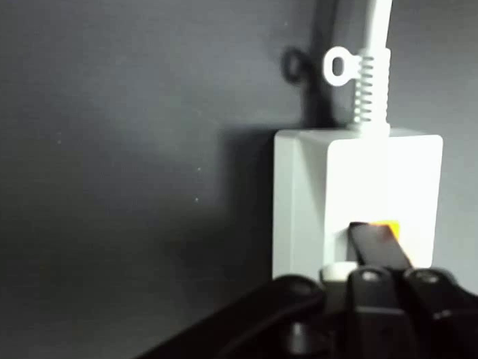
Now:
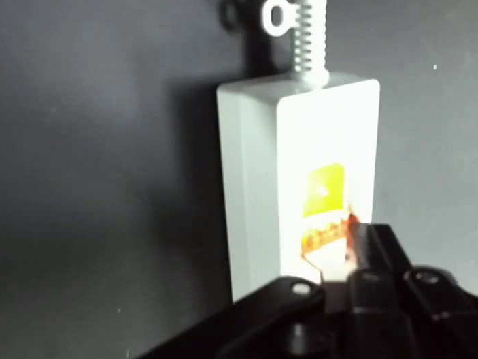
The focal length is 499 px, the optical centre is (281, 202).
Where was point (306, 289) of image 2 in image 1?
on the gripper
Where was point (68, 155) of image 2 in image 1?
hidden
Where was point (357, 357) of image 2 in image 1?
on the gripper
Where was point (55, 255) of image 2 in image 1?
out of view
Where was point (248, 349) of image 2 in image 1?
on the gripper
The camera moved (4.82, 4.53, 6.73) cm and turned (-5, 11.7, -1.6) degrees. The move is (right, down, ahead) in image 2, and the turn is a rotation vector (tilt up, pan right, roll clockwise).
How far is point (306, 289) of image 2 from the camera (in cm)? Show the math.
Same point in image 1: it moves with the camera, so can't triangulate
Depth by eye ≈ 12.0 cm
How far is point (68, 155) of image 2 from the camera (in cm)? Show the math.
Same point in image 1: hidden, so can't triangulate
Depth by eye ≈ 16.0 cm
